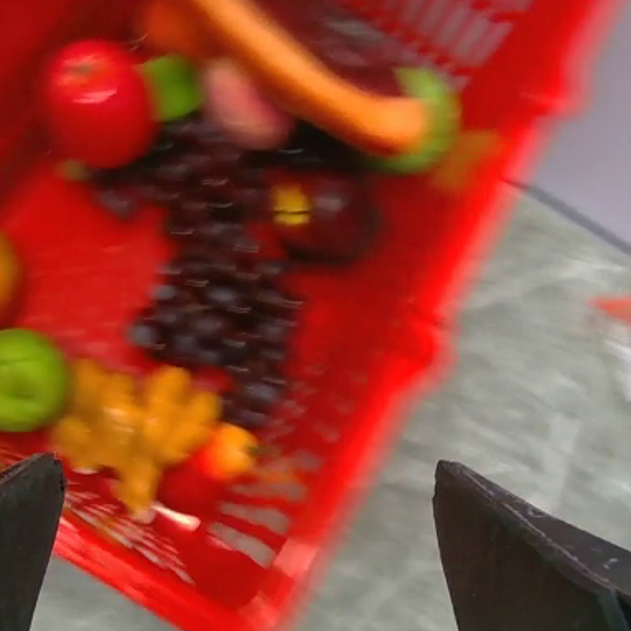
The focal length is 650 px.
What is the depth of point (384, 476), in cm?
50.6
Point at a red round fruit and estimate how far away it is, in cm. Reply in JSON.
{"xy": [101, 119], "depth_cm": 42.7}
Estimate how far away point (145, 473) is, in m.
0.405
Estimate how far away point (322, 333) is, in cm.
49.8
